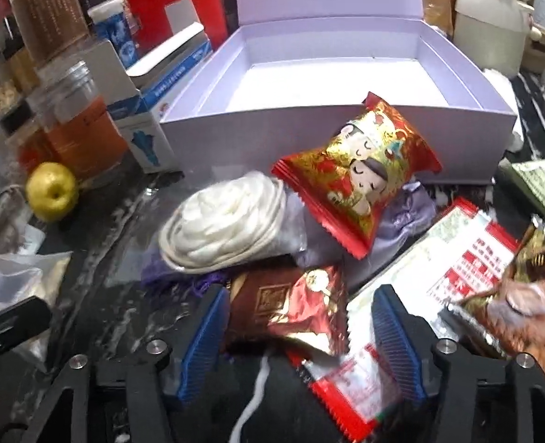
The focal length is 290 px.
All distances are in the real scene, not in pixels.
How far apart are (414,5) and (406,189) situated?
0.901 ft

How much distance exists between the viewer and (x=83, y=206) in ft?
0.732

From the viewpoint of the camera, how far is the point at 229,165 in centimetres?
17.7

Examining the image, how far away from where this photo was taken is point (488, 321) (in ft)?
0.276

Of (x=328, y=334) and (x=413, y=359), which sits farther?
(x=328, y=334)

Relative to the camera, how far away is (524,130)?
18.2 cm

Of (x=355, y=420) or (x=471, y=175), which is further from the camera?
(x=471, y=175)

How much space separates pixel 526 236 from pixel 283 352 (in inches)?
5.31

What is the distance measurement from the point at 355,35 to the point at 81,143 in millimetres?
309

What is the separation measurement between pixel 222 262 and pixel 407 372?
9.7cm

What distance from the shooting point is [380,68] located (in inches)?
10.64

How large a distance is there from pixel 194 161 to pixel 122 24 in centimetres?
14.8

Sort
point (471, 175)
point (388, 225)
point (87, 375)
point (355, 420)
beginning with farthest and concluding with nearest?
1. point (471, 175)
2. point (388, 225)
3. point (355, 420)
4. point (87, 375)

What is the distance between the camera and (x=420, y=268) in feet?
0.408

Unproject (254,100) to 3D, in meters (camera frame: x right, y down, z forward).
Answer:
(-0.019, -0.117, 0.261)

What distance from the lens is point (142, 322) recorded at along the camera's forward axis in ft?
0.479

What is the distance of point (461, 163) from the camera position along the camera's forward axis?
148 mm

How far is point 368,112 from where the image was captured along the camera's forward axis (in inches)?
4.42

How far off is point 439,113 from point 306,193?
8.8 cm

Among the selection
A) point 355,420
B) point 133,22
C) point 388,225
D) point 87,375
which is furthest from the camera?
point 133,22

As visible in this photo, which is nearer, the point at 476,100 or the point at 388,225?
the point at 388,225

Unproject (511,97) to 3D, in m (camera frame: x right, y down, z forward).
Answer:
(0.232, -0.122, 0.188)

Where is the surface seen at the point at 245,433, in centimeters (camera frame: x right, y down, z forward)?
(-1.5, 9.5, 10.3)
